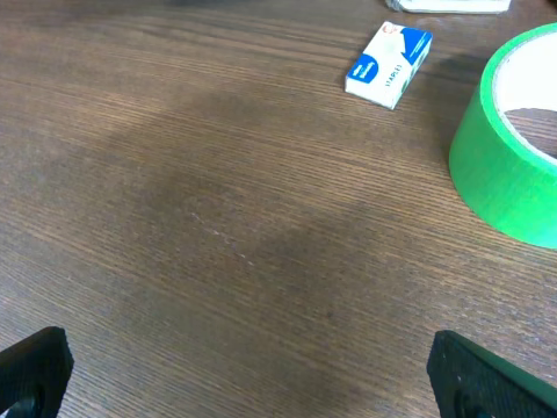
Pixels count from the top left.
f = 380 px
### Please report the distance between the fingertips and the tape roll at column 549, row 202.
13.6 centimeters

